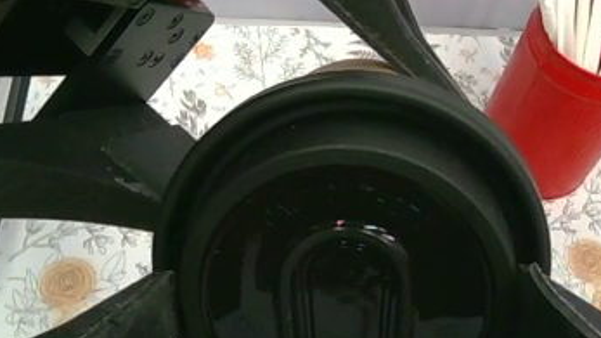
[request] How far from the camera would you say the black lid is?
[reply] 5.4 inches
